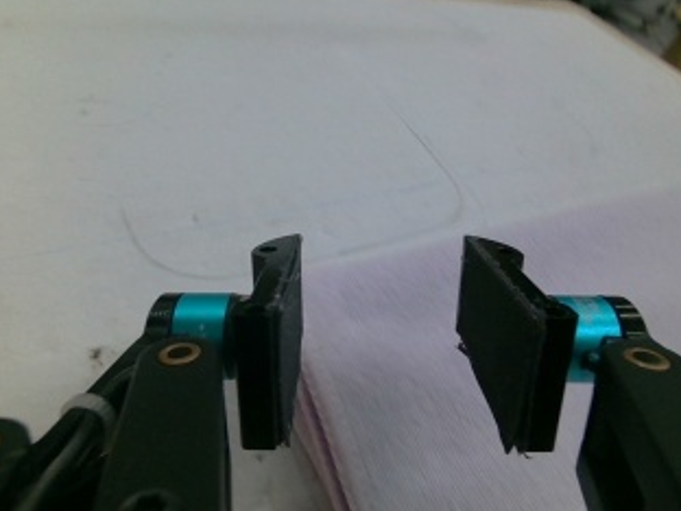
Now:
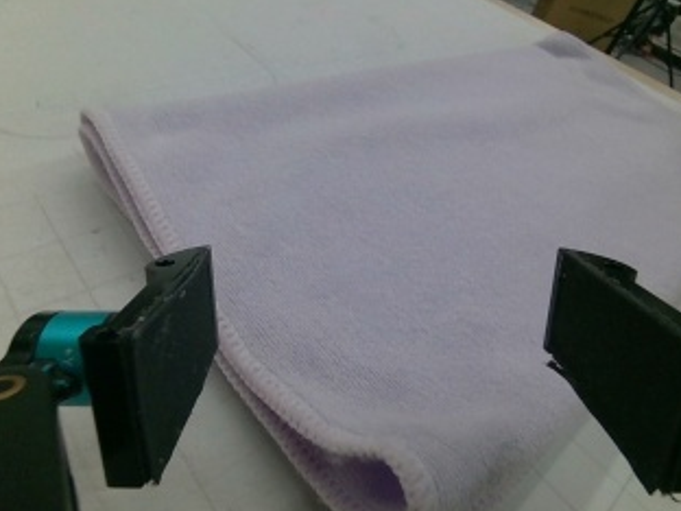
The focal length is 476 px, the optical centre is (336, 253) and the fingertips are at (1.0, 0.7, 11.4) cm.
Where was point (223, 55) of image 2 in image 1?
[400, 152]
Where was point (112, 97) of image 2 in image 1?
[278, 212]
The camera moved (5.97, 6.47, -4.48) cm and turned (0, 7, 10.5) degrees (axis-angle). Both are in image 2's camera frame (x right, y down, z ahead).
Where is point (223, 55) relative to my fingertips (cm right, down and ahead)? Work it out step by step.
Same point in image 1: (400, 152)
Lens distortion: small
Without the rotation = (400, 152) rotated by (0, -7, -10.5) degrees = (322, 148)
Parallax in x = 322 - 223 = 99 px
Pixels from centre = 322 - 336 = -14 px
Depth = (focal length · move right - pixels from centre · move ahead) / parallax = (476 · 5.97 - (-14) · (-4.48)) / 99 = (2841.72 - 62.72) / 99 = 2779 / 99 = 28.1 cm
Right of the camera = (x - centre x) · depth / focal length = (223 - 336) · 28.1 / 476 = -6.7 cm
Down from the camera = (y - centre y) · depth / focal length = (55 - 253) · 28.1 / 476 = -11.7 cm
Offset = (right, down, depth) - fingertips = (-6.7, -11.7, 28.1) - (1.0, 0.7, 11.4) = (-7.7, -12.4, 16.7) cm
If I closed now, would that point be between the fingertips? no
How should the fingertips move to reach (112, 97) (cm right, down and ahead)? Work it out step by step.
Same point in image 1: (278, 212)
Lens distortion: small
Without the rotation = (278, 212) rotated by (0, -7, -10.5) degrees = (211, 228)
Parallax in y = 228 - 97 = 131 px
Pixels from centre = 228 - 253 = -25 px
Depth = (focal length · move down - pixels from centre · move ahead) / parallax = (476 · 6.47 - (-25) · (-4.48)) / 131 = (3079.72 - 112) / 131 = 2967.72 / 131 = 22.7 cm
Right of the camera = (x - centre x) · depth / focal length = (112 - 336) · 22.7 / 476 = -10.7 cm
Down from the camera = (y - centre y) · depth / focal length = (97 - 253) · 22.7 / 476 = -7.4 cm
Offset = (right, down, depth) - fingertips = (-10.7, -7.4, 22.7) - (1.0, 0.7, 11.4) = (-11.7, -8.1, 11.3) cm
If I closed now, would that point be between the fingertips? no
